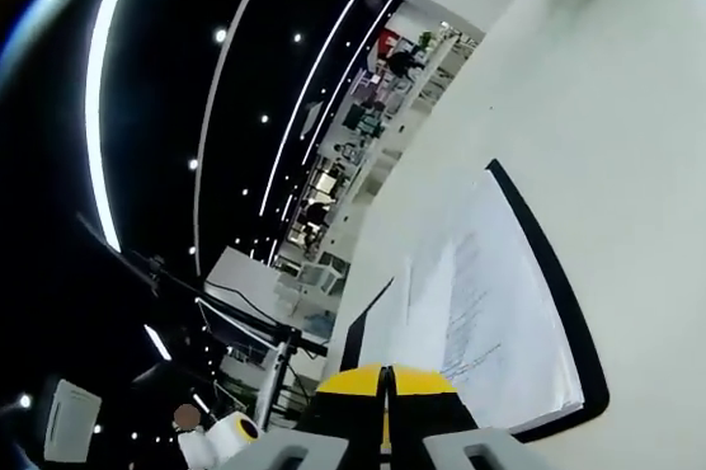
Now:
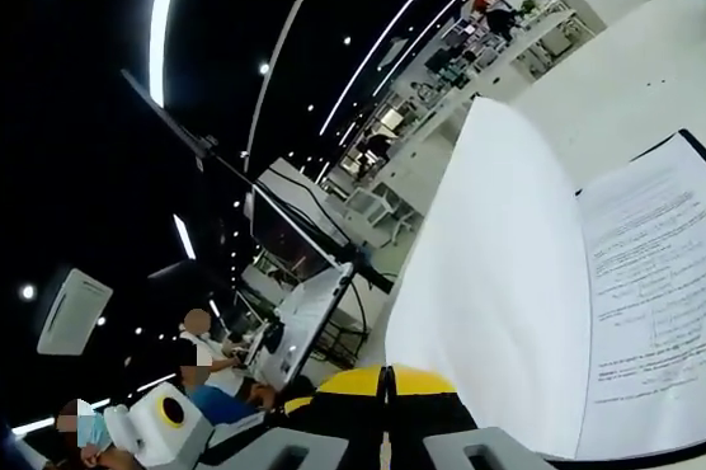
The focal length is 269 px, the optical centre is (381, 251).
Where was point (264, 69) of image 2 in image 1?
[194, 164]
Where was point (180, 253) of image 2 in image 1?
[156, 356]
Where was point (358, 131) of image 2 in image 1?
[297, 203]
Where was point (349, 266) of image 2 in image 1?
[283, 345]
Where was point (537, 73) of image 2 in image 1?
hidden
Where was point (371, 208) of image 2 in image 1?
[322, 278]
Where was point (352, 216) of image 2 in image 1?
[307, 289]
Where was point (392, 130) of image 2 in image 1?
[329, 193]
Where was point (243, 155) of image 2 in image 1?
[192, 251]
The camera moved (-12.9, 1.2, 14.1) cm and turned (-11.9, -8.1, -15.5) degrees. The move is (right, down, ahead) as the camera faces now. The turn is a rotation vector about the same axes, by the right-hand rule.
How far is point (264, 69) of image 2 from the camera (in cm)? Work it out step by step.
In image 1: (194, 164)
Lens distortion: too large to triangulate
Depth ≈ 233.2 cm
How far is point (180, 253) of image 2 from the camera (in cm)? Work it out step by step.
In image 1: (156, 356)
Lens distortion: too large to triangulate
Depth ≈ 342.7 cm
